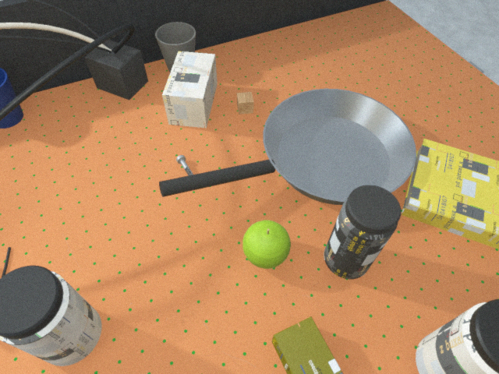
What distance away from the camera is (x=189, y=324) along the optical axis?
468 mm

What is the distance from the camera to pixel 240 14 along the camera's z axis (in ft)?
2.617

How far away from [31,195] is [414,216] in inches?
22.89

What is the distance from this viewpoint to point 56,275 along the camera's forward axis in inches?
15.10

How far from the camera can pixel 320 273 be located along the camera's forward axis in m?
0.510

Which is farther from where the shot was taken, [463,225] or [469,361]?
[463,225]

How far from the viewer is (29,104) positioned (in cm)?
69.3

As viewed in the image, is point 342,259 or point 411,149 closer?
point 342,259

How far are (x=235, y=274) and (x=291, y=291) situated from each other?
77mm

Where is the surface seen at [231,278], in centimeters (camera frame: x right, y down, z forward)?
(-2.5, 12.3, 50.4)

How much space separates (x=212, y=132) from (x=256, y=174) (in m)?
0.150

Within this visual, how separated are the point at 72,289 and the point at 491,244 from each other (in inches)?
21.62

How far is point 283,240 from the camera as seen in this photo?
0.479 m

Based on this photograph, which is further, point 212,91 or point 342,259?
point 212,91

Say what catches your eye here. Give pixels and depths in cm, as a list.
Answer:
- cup (175, 37): 73.9 cm

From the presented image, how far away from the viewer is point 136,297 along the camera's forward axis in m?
0.487

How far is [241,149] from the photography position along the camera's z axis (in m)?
0.637

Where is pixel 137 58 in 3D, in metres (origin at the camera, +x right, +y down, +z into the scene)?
(-0.202, -0.233, 0.676)
